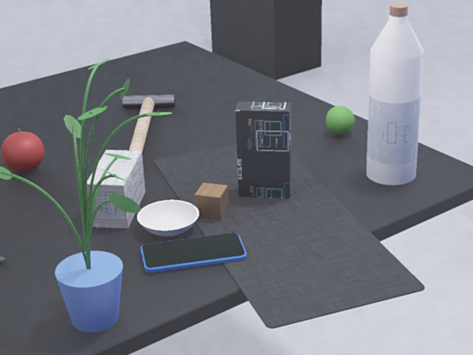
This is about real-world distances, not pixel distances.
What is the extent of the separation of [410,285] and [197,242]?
337 millimetres

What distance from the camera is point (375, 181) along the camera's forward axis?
1.627 meters

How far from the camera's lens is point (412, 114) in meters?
1.561

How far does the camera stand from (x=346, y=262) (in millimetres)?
1391

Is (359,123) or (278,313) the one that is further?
(359,123)

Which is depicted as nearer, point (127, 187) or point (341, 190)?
point (127, 187)

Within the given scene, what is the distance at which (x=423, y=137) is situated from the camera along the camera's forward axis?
11.352 feet

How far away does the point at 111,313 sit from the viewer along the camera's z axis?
4.120 ft

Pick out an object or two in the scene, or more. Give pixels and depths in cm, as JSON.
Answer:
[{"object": "phone", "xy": [192, 252], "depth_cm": 141.5}, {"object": "box", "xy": [119, 186], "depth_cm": 147.3}]

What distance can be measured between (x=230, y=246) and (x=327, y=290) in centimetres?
18.1

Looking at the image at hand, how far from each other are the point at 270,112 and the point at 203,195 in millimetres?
175

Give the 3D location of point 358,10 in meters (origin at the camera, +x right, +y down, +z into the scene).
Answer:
(0.654, -0.897, 4.940)

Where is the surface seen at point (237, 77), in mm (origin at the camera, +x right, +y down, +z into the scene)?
(3, -231, 2116)

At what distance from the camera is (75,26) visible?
4.860 m

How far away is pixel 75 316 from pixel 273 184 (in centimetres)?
46.2

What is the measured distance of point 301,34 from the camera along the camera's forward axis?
403.9cm

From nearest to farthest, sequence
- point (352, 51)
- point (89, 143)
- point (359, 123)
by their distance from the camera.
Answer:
point (89, 143), point (359, 123), point (352, 51)

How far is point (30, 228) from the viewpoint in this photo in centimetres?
151.8
